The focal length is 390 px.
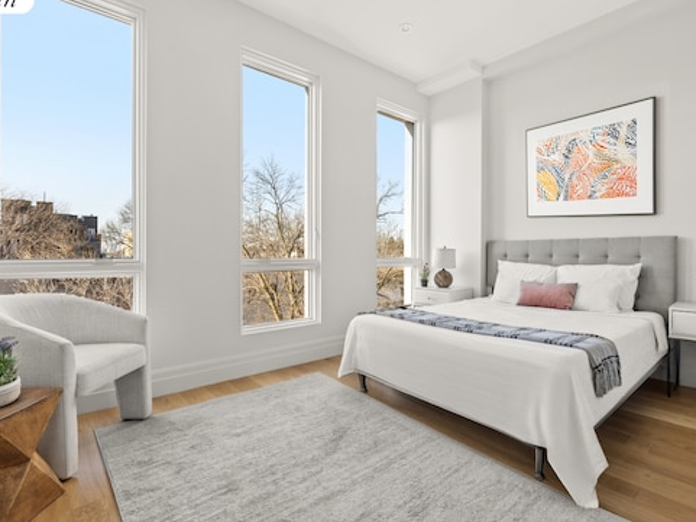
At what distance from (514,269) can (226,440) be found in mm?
3005

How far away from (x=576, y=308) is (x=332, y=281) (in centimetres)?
220

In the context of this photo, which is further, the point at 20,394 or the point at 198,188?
the point at 198,188

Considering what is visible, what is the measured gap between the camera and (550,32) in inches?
148

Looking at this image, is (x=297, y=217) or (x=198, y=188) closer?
(x=198, y=188)

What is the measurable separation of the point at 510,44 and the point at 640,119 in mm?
1405

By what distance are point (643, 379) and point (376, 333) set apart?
1.78 metres

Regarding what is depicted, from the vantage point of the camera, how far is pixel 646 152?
3399 mm

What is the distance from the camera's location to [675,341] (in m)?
3.16

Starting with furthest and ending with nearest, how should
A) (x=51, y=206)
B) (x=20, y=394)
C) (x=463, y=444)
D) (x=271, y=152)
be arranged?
(x=271, y=152) → (x=51, y=206) → (x=463, y=444) → (x=20, y=394)

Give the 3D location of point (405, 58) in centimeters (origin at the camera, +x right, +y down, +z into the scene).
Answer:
(62, -219, 432)

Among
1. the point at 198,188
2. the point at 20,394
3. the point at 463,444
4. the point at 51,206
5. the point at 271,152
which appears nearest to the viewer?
the point at 20,394

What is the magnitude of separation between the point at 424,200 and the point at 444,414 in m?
3.03

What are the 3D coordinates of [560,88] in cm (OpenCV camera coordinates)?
(209, -169, 396)

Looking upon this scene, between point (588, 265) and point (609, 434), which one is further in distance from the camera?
point (588, 265)

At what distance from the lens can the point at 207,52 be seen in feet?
10.5

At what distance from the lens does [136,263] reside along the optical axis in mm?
2851

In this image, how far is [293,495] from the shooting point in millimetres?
1726

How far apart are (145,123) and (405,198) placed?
3.07 meters

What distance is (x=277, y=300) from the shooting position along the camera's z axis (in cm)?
377

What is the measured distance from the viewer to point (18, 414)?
1.51m

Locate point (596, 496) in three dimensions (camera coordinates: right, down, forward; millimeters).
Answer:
(1058, 1007, 1690)

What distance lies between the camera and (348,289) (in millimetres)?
4223
